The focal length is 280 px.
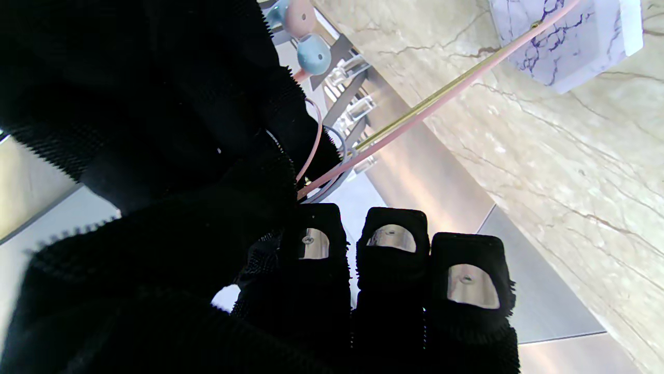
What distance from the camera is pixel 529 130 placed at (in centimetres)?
26.5

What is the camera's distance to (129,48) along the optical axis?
0.083 metres

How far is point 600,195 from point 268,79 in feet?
0.934

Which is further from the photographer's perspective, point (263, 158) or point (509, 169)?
point (509, 169)

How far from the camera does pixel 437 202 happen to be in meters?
0.486

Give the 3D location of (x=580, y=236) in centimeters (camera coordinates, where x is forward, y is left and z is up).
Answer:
(28.6, -26.2, -4.0)

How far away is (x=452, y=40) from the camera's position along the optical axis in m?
0.291

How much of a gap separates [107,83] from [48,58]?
0.044ft

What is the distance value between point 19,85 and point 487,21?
0.295m

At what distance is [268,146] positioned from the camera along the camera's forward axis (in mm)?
112

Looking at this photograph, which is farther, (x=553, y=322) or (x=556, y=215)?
(x=553, y=322)

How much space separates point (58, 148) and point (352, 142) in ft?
1.671

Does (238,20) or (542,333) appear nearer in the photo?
(238,20)

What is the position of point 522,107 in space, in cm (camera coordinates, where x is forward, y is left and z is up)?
(25.7, -18.0, 8.1)

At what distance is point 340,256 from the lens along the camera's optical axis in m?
0.083

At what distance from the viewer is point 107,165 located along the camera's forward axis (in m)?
0.080

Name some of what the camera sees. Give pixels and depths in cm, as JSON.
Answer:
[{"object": "blue earbud", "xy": [312, 54], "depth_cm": 12.3}]

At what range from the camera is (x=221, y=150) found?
0.353 feet
